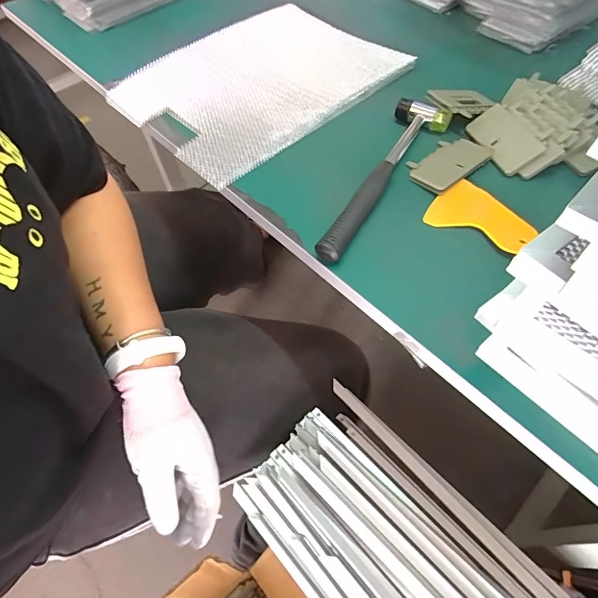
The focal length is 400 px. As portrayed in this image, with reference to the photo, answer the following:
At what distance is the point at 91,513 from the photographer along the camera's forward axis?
0.411 metres

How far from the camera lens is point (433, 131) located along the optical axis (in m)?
0.452

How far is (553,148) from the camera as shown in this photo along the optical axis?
0.393 metres

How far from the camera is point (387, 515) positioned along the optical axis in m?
0.395

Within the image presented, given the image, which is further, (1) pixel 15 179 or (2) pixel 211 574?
(2) pixel 211 574

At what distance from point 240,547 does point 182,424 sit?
483mm

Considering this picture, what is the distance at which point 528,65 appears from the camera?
494 millimetres

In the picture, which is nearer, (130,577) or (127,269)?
(127,269)

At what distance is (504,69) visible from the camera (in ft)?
1.664

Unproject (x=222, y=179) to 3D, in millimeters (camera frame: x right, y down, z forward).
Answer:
(-82, -129, 425)

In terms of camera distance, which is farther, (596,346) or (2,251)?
(2,251)

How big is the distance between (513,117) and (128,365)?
1.490 feet

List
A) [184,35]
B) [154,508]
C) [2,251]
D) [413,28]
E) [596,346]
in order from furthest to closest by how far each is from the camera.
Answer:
[184,35]
[413,28]
[154,508]
[2,251]
[596,346]

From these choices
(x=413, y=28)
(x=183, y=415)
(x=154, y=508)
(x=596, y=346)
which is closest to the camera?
(x=596, y=346)

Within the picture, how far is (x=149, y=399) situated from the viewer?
0.337 m

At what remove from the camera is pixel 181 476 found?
0.344 metres

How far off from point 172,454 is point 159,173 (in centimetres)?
74.0

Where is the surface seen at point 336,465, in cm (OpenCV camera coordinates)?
(4.0, 17.9, 42.6)

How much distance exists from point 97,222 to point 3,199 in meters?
0.144

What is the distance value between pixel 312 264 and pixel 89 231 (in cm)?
20.5

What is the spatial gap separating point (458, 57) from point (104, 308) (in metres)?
0.553

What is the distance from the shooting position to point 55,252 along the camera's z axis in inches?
10.19

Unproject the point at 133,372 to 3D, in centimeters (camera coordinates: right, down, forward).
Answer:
(-14.0, 6.3, 33.6)
